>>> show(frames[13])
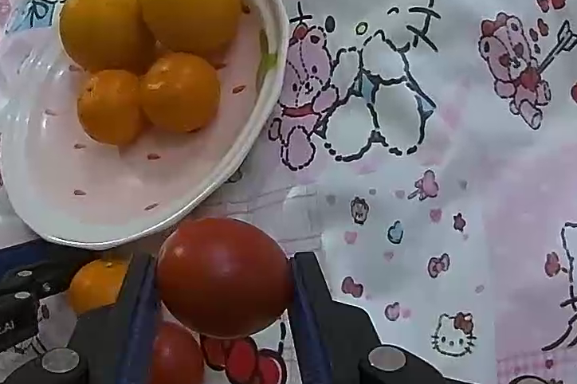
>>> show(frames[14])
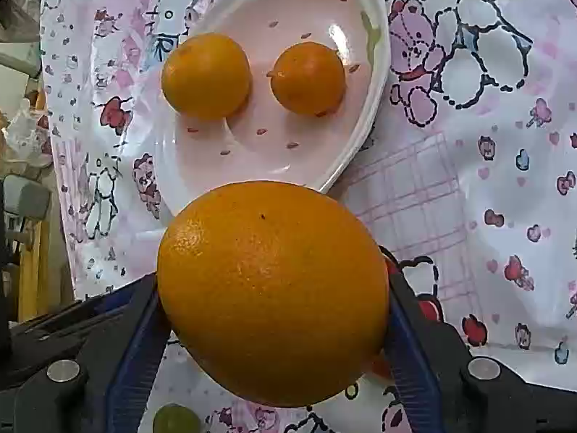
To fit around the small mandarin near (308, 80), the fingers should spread 1.8 inches.
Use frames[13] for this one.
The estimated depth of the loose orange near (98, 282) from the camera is 8.5 inches.
